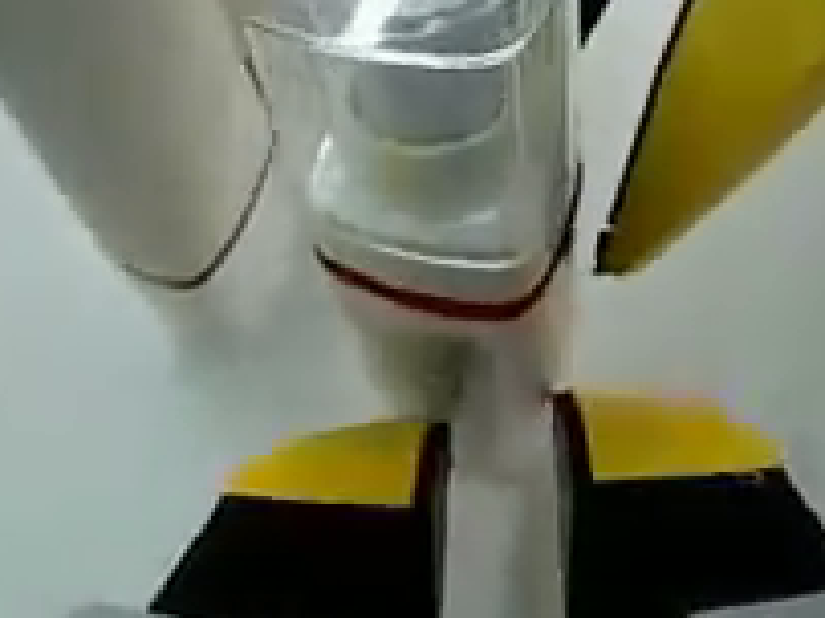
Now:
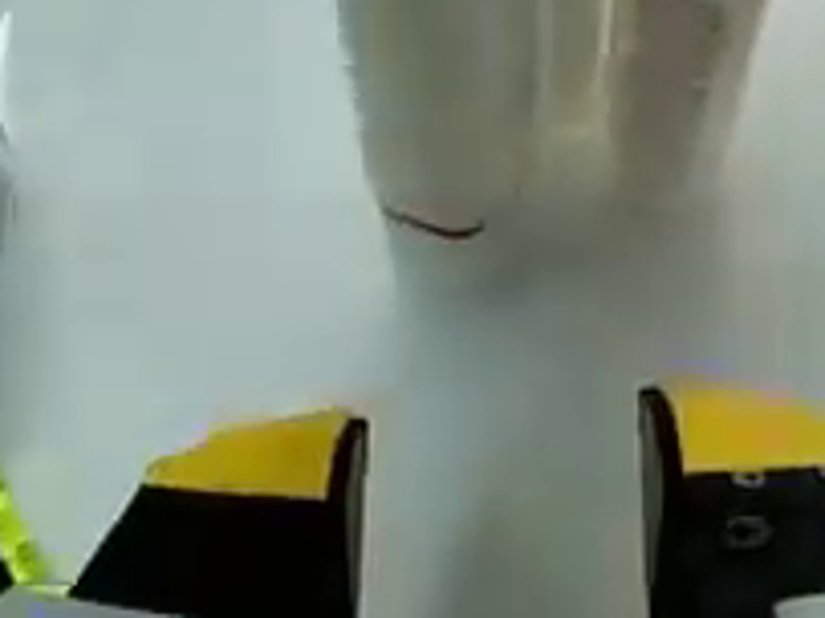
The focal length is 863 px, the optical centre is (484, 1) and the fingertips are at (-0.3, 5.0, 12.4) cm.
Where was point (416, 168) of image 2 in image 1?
[125, 224]
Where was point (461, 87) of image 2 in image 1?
[134, 136]
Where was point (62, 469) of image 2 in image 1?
out of view
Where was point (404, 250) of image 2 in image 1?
[158, 302]
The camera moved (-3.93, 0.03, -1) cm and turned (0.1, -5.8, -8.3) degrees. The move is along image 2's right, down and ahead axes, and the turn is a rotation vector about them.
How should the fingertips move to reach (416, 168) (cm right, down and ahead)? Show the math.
Same point in image 1: (125, 224)
Lens distortion: too large to triangulate
Estimated depth ≈ 14.8 cm
Right of the camera = (x - centre x) × depth / focal length = (416 - 484) × 14.8 / 863 = -1.2 cm
Down from the camera = (y - centre y) × depth / focal length = (168 - 1) × 14.8 / 863 = 2.9 cm
Offset = (right, down, depth) - fingertips = (-1.2, 2.9, 14.8) - (-0.3, 5.0, 12.4) = (-0.9, -2.1, 2.4) cm
Would closing now pinch that exact spot? no
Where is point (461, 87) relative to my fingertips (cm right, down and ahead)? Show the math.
Same point in image 1: (134, 136)
Lens distortion: too large to triangulate
Estimated depth ≈ 13.4 cm
Right of the camera = (x - centre x) × depth / focal length = (461 - 484) × 13.4 / 863 = -0.4 cm
Down from the camera = (y - centre y) × depth / focal length = (87 - 1) × 13.4 / 863 = 1.3 cm
Offset = (right, down, depth) - fingertips = (-0.4, 1.3, 13.4) - (-0.3, 5.0, 12.4) = (-0.1, -3.7, 1.0) cm
Would closing now pinch that exact spot? no
